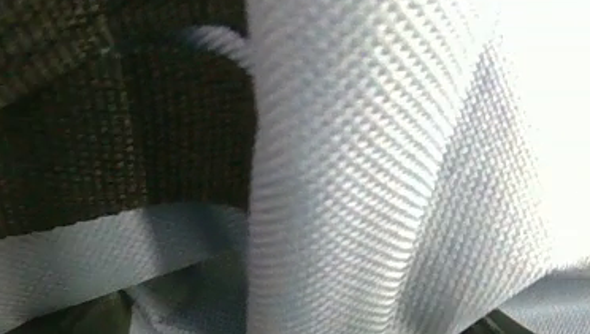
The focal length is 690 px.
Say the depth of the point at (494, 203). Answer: about 8.8 cm
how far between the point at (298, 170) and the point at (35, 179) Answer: about 3.8 cm
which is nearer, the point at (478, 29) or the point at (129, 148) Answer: the point at (478, 29)
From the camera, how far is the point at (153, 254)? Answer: about 10.8 cm
